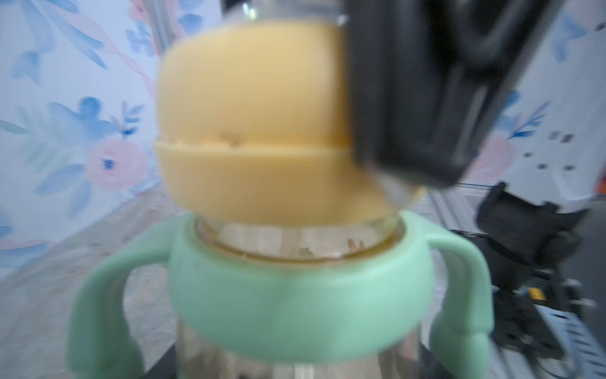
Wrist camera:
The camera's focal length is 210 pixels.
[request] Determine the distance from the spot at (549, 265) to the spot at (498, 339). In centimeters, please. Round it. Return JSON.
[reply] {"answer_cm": 10}
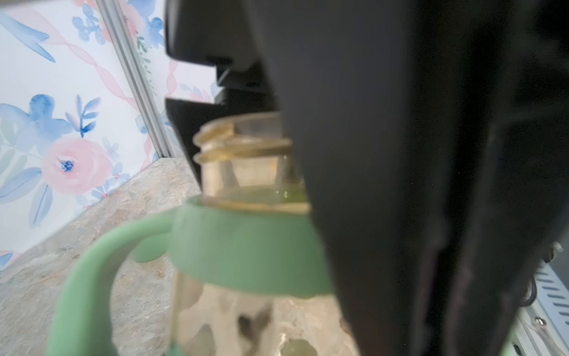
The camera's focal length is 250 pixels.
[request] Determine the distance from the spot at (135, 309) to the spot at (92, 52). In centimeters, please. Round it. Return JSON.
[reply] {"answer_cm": 59}
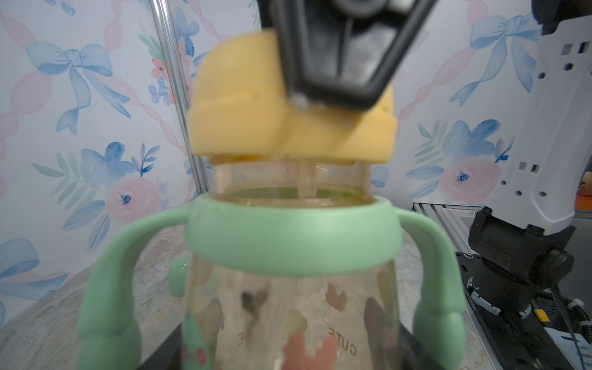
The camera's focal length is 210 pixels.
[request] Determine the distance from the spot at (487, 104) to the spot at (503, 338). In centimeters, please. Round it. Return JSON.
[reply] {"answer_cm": 43}
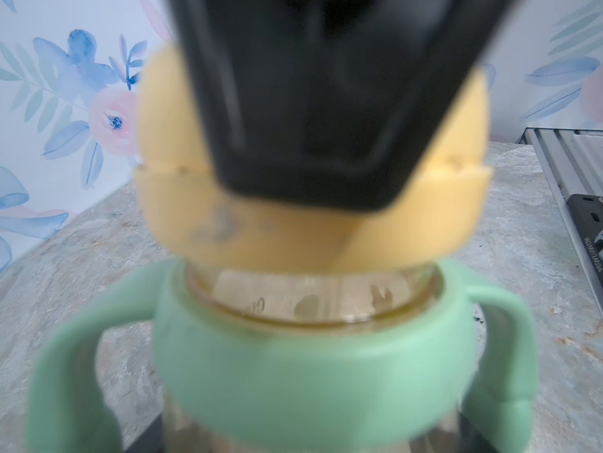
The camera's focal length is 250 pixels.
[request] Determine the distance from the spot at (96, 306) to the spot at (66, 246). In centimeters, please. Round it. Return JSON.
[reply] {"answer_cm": 46}
